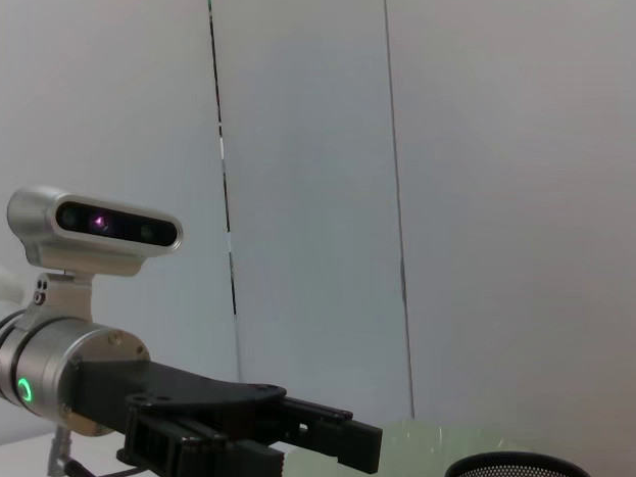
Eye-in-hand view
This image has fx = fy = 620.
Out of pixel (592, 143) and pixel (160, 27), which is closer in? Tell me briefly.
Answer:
Pixel (592, 143) is in front.
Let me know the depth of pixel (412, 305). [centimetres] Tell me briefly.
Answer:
Roughly 69 centimetres from the viewpoint.
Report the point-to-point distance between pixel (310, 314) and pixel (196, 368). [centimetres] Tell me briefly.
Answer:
25 centimetres
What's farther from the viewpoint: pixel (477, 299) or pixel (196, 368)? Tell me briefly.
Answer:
Pixel (196, 368) is deeper.
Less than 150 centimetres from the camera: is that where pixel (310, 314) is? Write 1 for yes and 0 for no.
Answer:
1
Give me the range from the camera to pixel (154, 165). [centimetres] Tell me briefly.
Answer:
I'd say 95 centimetres.
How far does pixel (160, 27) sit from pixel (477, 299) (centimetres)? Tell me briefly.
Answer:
The distance is about 64 centimetres.
